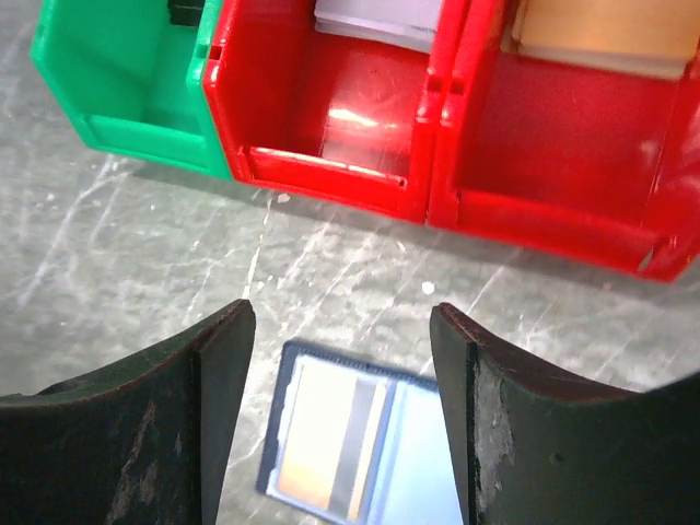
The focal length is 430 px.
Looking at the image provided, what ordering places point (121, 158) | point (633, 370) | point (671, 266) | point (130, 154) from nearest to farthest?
point (671, 266) → point (633, 370) → point (130, 154) → point (121, 158)

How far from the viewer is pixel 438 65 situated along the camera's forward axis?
185 mm

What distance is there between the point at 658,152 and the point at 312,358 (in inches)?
9.13

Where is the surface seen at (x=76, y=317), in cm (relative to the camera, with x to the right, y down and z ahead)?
(-22.0, 4.5, 33.2)

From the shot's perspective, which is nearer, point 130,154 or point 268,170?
point 268,170

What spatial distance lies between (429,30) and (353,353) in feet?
0.652

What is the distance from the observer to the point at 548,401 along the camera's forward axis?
0.209 ft

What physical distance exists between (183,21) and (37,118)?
0.508 feet

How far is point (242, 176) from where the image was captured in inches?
10.09

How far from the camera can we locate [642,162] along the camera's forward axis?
0.231 meters

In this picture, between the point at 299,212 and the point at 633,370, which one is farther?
the point at 299,212

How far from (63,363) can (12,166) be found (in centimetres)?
17.1

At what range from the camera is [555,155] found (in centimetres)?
24.3

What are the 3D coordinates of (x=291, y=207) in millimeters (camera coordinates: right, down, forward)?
(-44, -35, 286)

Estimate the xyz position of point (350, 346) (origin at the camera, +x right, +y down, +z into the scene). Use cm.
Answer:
(-0.5, 5.5, 27.2)

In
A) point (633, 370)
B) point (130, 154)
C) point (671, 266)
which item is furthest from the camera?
point (130, 154)

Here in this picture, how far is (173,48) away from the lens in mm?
311

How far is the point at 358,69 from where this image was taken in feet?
0.905

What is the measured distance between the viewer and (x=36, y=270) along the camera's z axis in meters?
0.344

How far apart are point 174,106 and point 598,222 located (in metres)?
0.286

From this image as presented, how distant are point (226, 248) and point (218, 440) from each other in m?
0.202

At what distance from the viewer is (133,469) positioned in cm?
7.2
